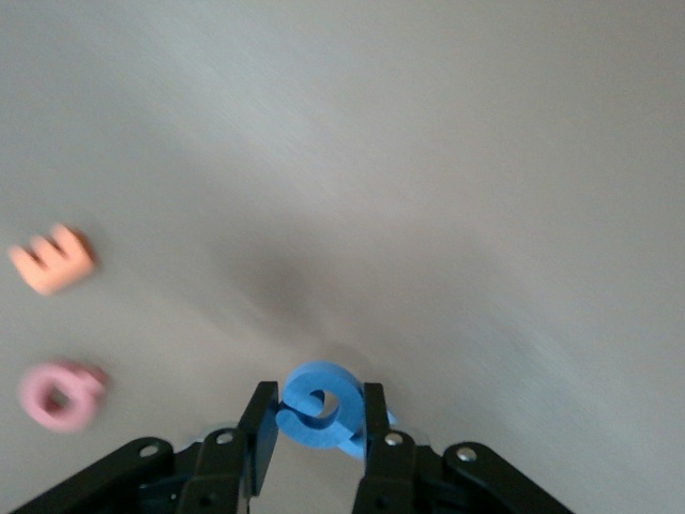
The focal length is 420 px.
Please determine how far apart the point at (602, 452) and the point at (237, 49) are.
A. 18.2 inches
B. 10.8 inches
B

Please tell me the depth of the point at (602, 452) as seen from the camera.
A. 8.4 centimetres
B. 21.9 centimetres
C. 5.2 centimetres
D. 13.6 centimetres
B

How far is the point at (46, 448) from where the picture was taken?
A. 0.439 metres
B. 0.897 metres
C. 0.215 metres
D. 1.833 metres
C

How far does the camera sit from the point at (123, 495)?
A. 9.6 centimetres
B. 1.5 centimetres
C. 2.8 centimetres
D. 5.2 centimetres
A

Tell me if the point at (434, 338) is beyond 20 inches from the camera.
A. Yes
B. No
B

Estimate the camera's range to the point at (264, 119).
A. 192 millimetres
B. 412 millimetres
A

